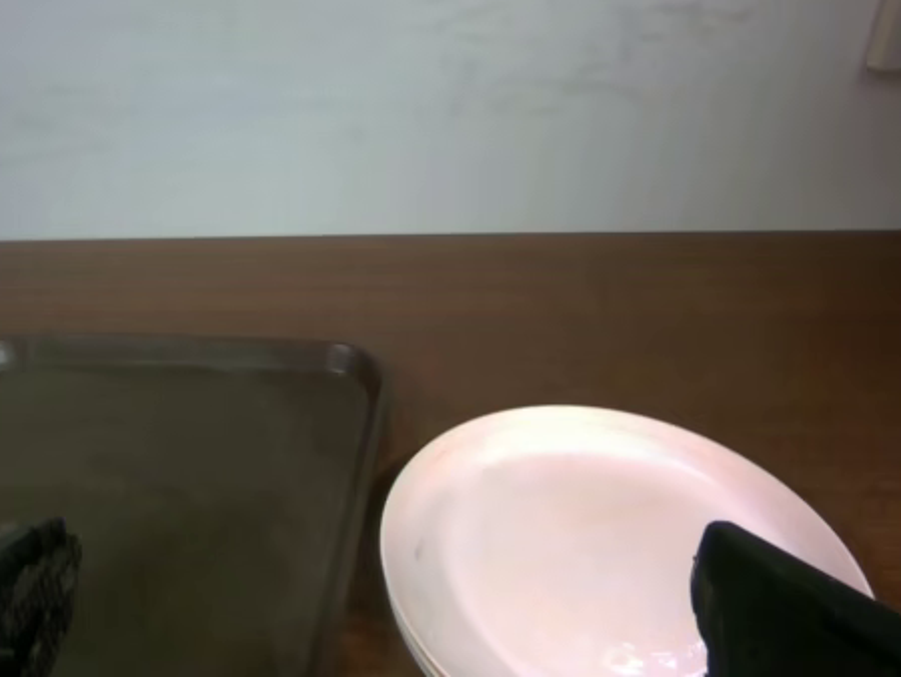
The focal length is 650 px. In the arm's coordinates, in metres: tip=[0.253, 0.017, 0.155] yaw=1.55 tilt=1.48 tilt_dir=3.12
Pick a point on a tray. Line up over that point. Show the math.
Tray: pixel (189, 443)
Spot straight below the gripper: below the image
Gap right in the image ≈ -0.121 m
Gap up in the image ≈ 0.224 m
Image right, in the arm's axes = (cos(yaw), sin(yaw)) = (cos(1.55), sin(1.55)) = (0.021, 1.000)
Image up, in the arm's axes = (-sin(yaw), cos(yaw)) = (-1.000, 0.021)
Move = gap right · image right + gap up · image up = -0.121 · (0.021, 1.000) + 0.224 · (-1.000, 0.021) = (-0.227, -0.116) m
Target = tip + move = (0.253, 0.017) + (-0.227, -0.116) = (0.026, -0.099) m
Distance to move = √((-0.227)² + (-0.116)²) = 0.255 m
Lined up to begin with (within 0.02 m)? 0.255 ≥ 0.02, so no
